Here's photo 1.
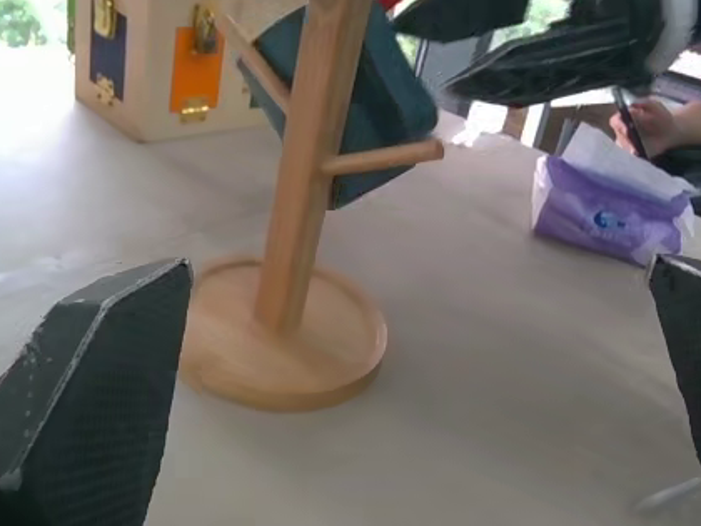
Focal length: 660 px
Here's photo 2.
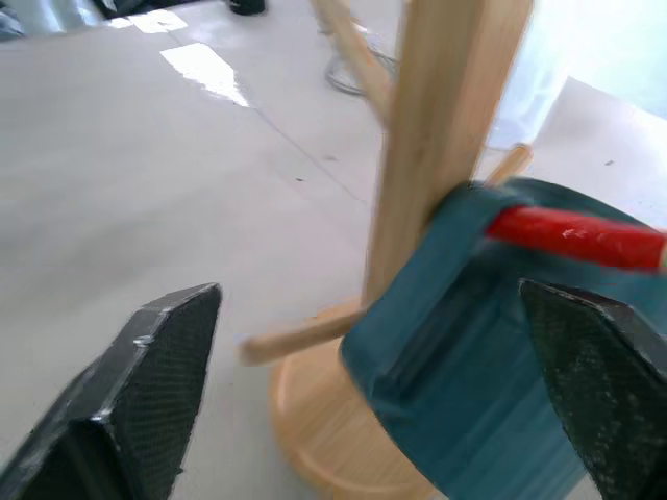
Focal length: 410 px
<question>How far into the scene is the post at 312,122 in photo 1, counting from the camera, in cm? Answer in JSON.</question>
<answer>{"result_cm": 26.9}</answer>
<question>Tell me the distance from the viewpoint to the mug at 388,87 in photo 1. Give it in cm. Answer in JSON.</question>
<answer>{"result_cm": 28.9}</answer>
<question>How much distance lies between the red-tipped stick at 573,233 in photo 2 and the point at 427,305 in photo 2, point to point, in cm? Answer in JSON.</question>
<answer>{"result_cm": 4.5}</answer>
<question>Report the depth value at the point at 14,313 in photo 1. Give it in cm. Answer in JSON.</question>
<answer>{"result_cm": 32.2}</answer>
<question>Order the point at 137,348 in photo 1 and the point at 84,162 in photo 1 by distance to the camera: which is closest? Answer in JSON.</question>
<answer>{"result": "point at 137,348 in photo 1"}</answer>
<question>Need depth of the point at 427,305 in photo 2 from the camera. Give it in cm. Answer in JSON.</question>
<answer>{"result_cm": 12.6}</answer>
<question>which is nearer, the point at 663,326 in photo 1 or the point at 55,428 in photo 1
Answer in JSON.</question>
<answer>{"result": "point at 55,428 in photo 1"}</answer>
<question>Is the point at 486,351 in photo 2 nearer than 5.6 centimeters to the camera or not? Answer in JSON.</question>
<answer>{"result": false}</answer>
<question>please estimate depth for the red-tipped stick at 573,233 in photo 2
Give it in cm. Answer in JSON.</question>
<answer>{"result_cm": 9.8}</answer>
